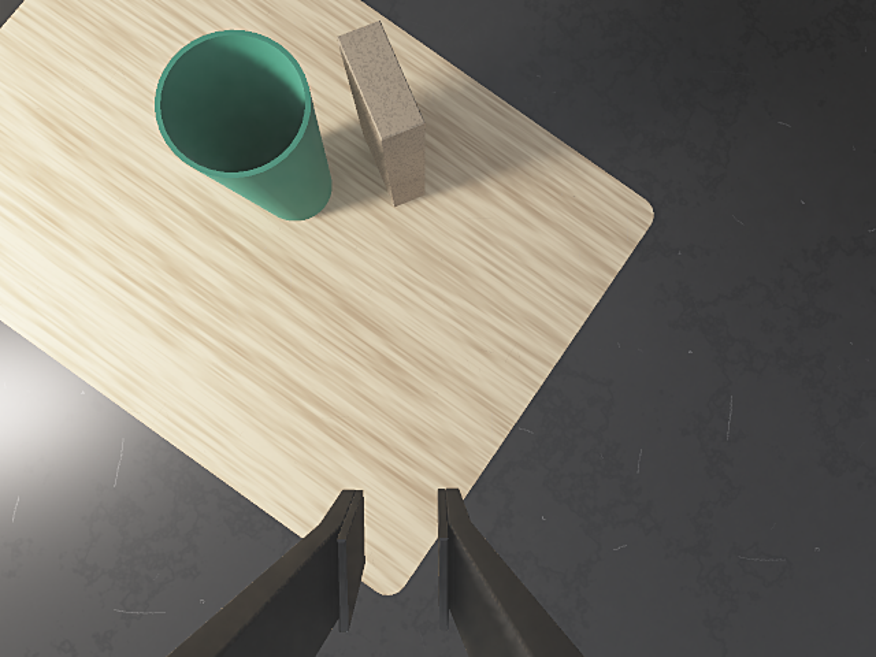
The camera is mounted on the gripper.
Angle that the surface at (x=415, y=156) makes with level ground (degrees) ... 90
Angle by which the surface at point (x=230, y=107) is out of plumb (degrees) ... 7
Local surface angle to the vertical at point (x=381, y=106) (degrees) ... 90
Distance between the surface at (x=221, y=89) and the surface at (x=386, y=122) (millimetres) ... 111
